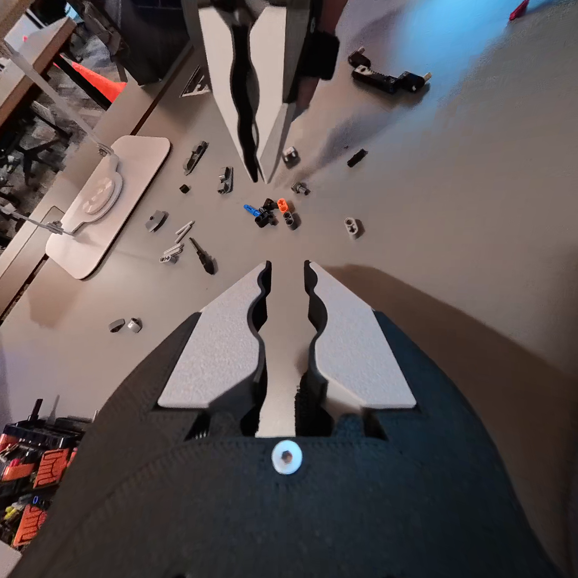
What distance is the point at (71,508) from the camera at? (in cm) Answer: I'd say 4.6cm.
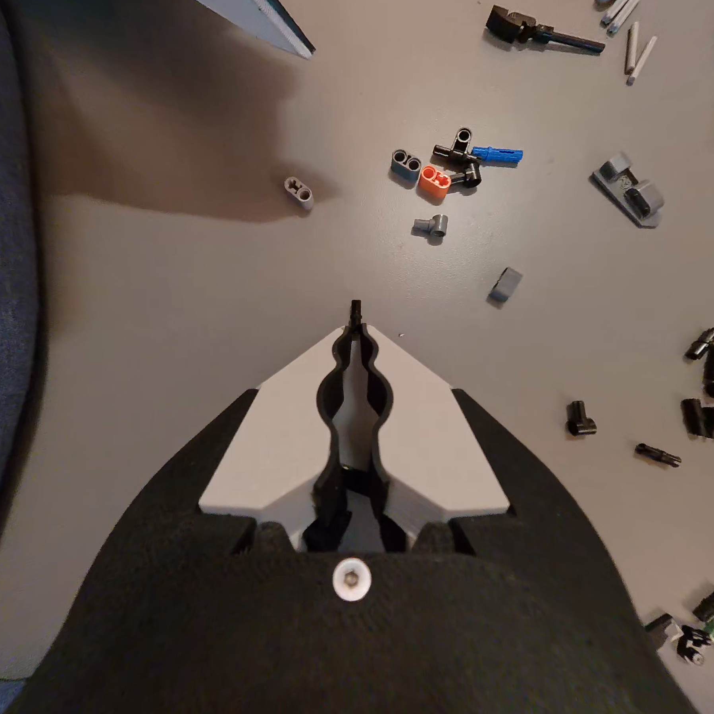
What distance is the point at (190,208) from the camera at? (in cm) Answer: I'd say 16.5cm.
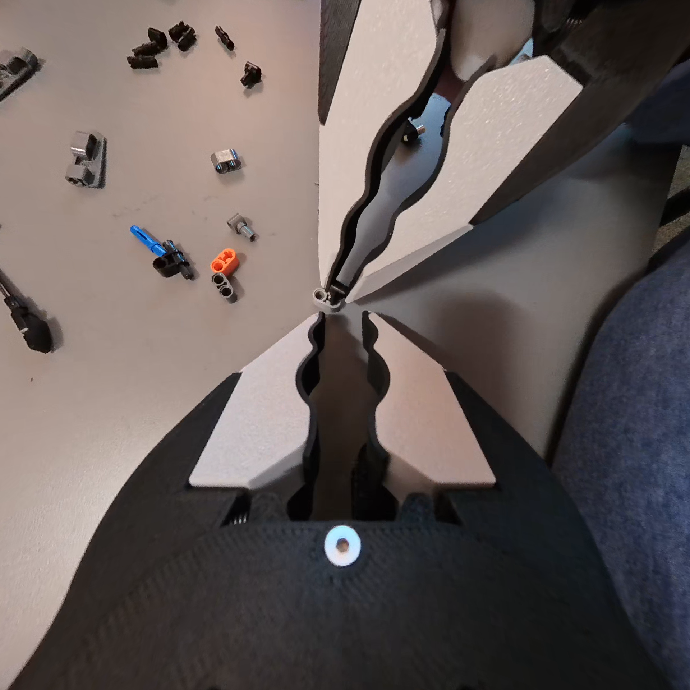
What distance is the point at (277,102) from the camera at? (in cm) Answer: I'd say 19.0cm.
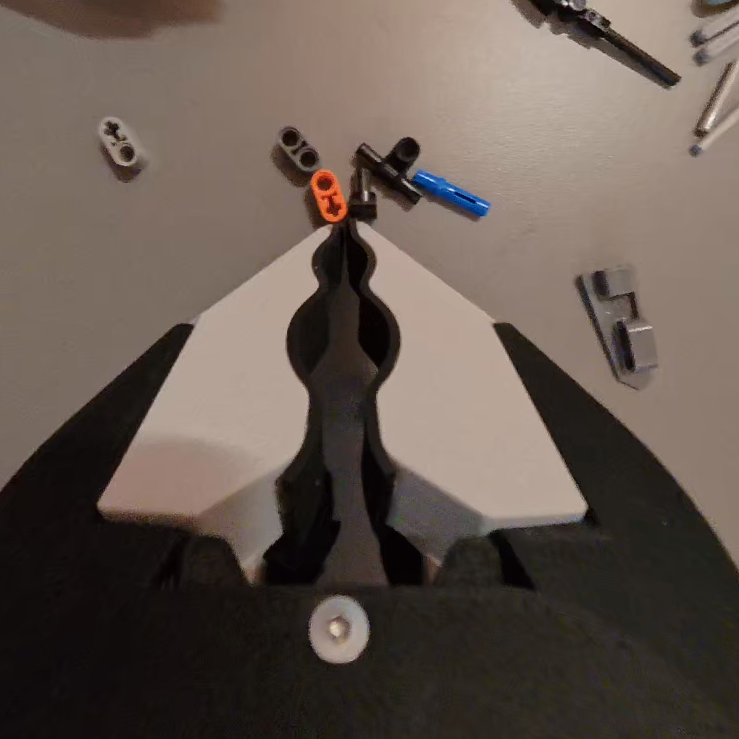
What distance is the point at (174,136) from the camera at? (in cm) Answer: I'd say 14.2cm.
